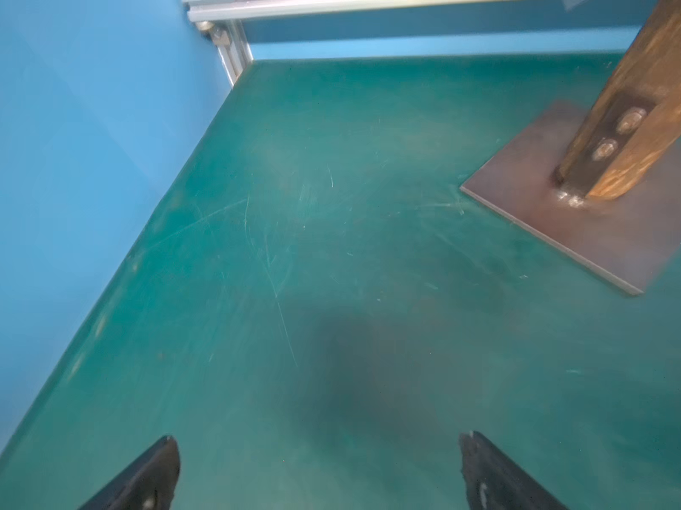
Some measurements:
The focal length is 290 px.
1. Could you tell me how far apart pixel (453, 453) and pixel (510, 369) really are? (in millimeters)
62 mm
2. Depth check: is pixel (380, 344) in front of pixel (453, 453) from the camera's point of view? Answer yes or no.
no
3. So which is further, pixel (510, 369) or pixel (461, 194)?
pixel (461, 194)
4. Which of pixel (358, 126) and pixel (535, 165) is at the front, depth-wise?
pixel (535, 165)
